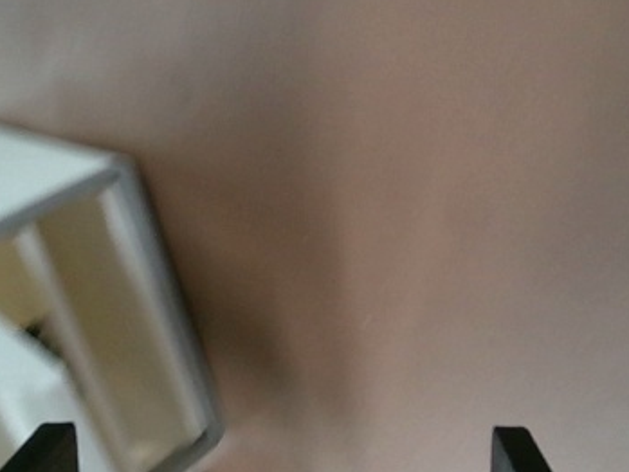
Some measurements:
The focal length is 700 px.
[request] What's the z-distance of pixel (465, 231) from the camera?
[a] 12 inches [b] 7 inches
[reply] a
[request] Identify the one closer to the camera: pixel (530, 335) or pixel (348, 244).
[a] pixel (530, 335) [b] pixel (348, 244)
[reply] a
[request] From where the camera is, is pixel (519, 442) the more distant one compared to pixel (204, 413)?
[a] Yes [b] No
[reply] b
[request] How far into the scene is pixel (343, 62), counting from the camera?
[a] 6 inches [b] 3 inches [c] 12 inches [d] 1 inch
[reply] c
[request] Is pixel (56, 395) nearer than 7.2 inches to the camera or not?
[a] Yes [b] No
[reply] b
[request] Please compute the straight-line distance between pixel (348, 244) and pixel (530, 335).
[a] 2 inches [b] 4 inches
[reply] b
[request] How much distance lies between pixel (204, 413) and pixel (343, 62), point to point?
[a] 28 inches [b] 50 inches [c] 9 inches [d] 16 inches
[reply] d
